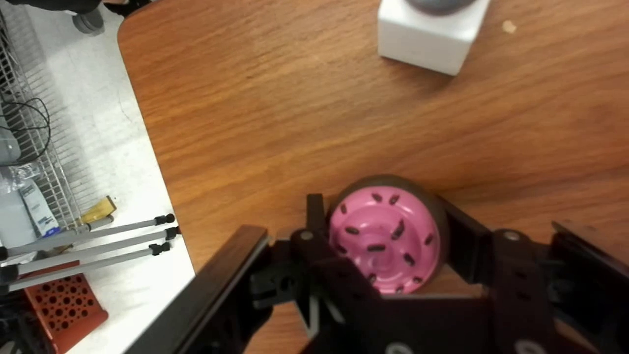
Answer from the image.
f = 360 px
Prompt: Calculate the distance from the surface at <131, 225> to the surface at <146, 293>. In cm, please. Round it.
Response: 31 centimeters

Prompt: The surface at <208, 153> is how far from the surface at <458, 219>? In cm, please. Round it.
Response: 13 centimeters

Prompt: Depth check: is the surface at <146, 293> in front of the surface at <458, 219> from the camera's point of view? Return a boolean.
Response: false

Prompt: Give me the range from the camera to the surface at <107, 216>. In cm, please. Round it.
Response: 114 centimeters

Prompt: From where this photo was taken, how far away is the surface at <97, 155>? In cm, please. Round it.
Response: 113 centimeters

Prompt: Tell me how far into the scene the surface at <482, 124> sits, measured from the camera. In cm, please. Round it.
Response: 16 centimeters

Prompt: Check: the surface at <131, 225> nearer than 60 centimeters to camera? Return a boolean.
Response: false

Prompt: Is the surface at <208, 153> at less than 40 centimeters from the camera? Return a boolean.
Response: true

